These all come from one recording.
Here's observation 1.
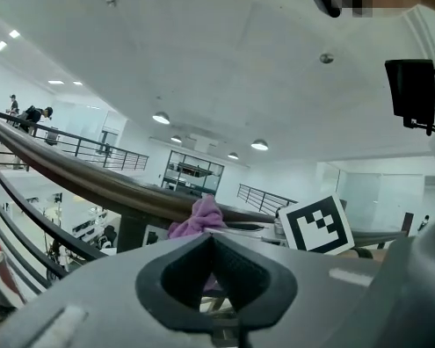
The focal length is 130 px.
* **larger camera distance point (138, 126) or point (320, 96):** point (138, 126)
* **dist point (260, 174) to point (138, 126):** 6.41 m
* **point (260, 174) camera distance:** 6.56 m
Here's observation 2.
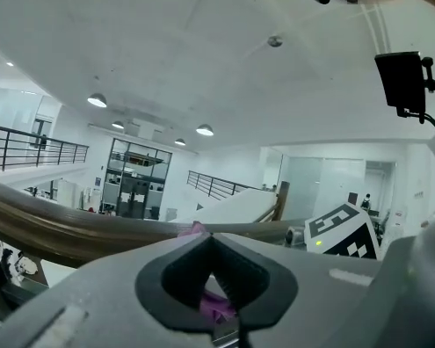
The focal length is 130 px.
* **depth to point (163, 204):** 7.56 m
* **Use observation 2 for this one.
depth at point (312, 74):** 2.14 m
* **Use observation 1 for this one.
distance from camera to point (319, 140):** 2.97 m
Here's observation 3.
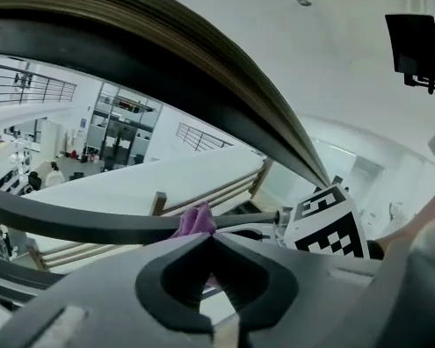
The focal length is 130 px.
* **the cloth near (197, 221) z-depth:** 0.18 m
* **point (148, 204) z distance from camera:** 1.79 m
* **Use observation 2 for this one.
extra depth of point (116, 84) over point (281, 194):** 0.59 m
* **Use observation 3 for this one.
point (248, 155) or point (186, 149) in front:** point (248, 155)
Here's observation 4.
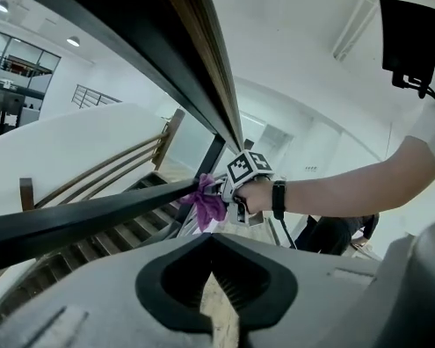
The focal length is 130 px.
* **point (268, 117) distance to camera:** 3.40 m
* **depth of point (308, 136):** 2.94 m
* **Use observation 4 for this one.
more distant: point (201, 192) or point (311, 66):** point (311, 66)
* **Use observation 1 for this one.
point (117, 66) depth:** 2.17 m
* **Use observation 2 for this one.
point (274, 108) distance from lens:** 3.15 m
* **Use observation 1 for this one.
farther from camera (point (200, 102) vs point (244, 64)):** point (200, 102)
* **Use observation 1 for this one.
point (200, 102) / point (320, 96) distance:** 3.77 m
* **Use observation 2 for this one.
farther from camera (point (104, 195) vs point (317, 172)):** point (104, 195)
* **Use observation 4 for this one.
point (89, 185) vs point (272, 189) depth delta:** 1.02 m
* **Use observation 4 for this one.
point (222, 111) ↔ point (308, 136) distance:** 3.64 m
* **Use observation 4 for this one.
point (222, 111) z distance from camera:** 0.24 m
